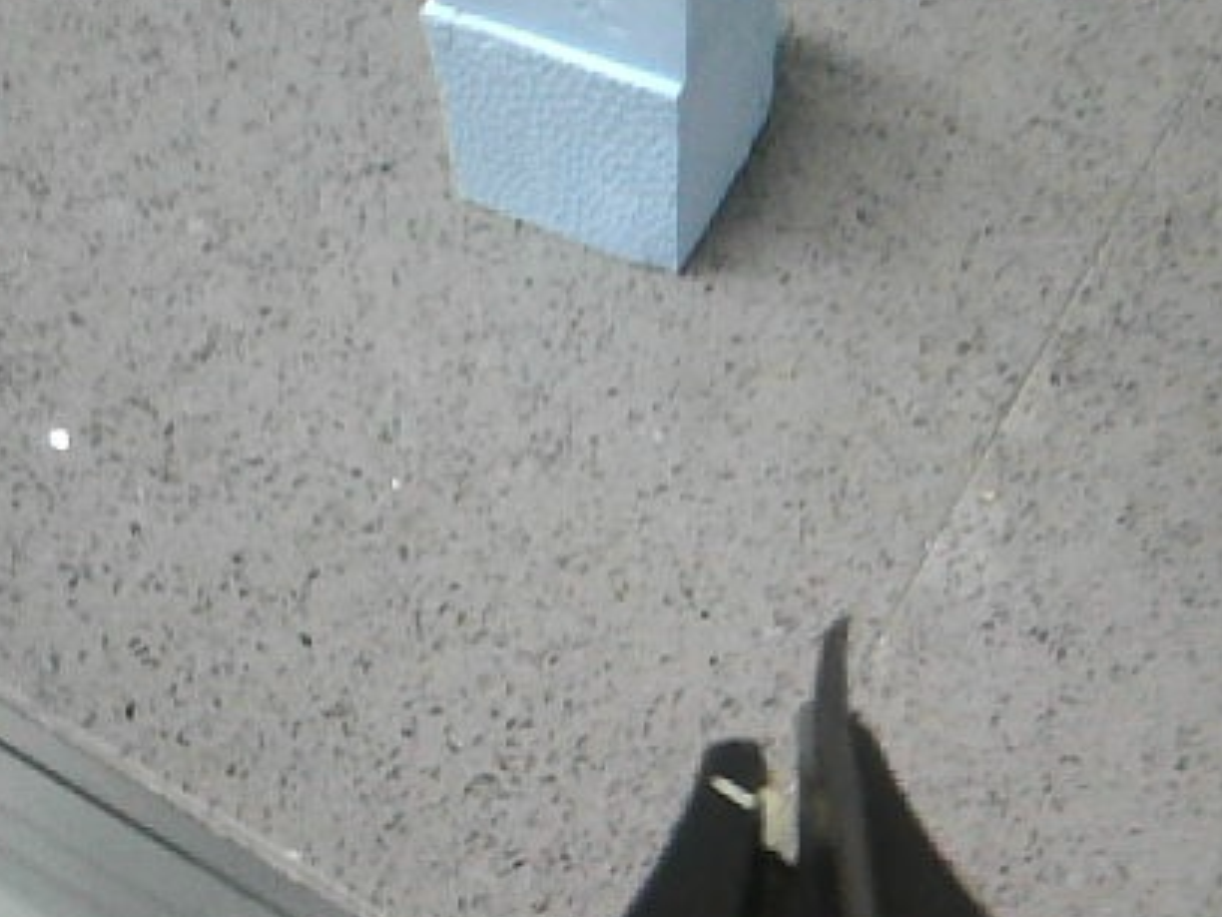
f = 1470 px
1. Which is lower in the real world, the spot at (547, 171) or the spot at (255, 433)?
The spot at (255, 433) is lower.
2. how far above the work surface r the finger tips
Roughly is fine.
I'd estimate 0.17 meters.
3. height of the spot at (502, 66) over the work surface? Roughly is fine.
Its height is 0.05 meters.
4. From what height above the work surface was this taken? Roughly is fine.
It's 0.28 meters up.
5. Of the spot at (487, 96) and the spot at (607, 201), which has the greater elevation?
The spot at (487, 96) is higher.
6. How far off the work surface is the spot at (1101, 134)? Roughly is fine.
It's 0.00 meters up.
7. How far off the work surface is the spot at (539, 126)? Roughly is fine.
Its height is 0.04 meters.
